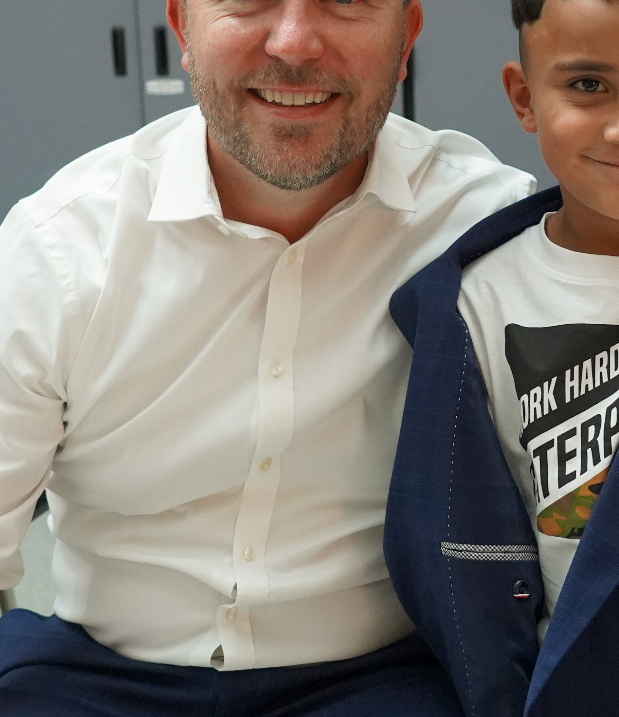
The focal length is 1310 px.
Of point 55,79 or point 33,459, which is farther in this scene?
point 55,79

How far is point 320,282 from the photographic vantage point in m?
1.26

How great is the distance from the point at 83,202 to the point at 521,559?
535 millimetres

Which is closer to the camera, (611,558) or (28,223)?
(611,558)

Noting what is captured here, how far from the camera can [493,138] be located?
2810 millimetres

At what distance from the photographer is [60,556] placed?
1365 mm

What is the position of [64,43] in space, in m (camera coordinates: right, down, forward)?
(-0.58, -0.74, 3.09)

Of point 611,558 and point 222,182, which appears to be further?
point 222,182

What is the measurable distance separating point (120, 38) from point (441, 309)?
2.10 meters

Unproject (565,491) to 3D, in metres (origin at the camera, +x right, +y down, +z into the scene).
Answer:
(0.22, 0.11, 1.10)

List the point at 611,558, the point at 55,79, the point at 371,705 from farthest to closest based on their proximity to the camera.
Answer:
the point at 55,79 > the point at 371,705 > the point at 611,558

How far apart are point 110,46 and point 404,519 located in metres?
2.16

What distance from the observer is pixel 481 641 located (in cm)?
110

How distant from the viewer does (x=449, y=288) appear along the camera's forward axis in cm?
115

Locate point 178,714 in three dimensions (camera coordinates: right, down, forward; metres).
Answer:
(-0.12, 0.34, 1.25)

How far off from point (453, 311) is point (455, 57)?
1.78 meters

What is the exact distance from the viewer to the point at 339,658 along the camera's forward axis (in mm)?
1286

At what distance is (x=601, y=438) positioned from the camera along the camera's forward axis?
1.08 meters

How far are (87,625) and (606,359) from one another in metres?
0.59

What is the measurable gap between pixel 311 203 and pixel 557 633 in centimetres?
49

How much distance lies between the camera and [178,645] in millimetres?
1278

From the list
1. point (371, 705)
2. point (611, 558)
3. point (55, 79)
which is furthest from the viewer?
point (55, 79)

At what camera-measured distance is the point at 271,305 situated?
124 centimetres
